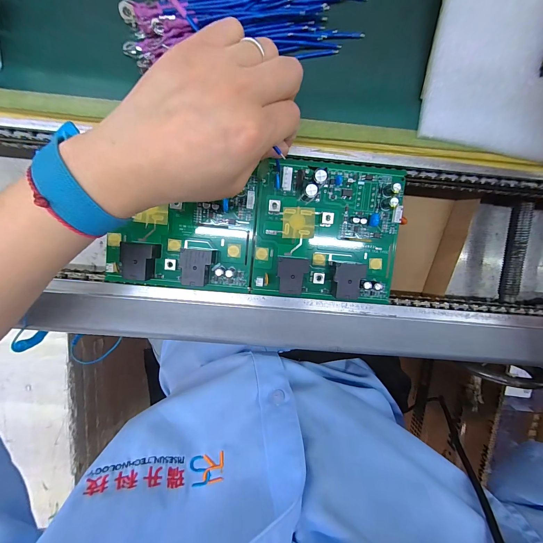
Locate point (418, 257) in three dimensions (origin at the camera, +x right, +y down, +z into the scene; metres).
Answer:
(0.202, -0.019, 0.368)

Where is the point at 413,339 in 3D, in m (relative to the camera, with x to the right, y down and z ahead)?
(0.135, 0.065, 0.255)

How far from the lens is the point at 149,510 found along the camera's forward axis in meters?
0.152

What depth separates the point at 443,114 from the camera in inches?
8.48

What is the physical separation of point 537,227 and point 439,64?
11.43 inches

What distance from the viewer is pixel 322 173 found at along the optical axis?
0.220 metres

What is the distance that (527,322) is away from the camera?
0.253 m

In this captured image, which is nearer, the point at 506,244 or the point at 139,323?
the point at 139,323

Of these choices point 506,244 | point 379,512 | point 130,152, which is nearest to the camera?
point 130,152

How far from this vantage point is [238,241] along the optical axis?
0.803 feet

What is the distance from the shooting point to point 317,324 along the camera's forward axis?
0.251 metres

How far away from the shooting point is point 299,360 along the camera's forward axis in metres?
0.317

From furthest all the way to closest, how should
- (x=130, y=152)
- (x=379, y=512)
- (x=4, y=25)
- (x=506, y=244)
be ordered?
(x=506, y=244)
(x=4, y=25)
(x=379, y=512)
(x=130, y=152)

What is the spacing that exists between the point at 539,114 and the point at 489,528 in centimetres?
30.9

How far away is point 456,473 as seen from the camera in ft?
0.721

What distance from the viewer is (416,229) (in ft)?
1.234

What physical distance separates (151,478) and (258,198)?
0.708 ft

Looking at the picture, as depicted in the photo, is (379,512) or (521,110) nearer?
(379,512)

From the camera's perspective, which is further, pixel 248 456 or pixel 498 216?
pixel 498 216

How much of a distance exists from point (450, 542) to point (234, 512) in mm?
136

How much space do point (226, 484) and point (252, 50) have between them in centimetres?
26.2

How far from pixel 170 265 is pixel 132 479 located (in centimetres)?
15.1

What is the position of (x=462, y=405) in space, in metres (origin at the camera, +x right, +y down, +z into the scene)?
(0.336, 0.236, 0.472)
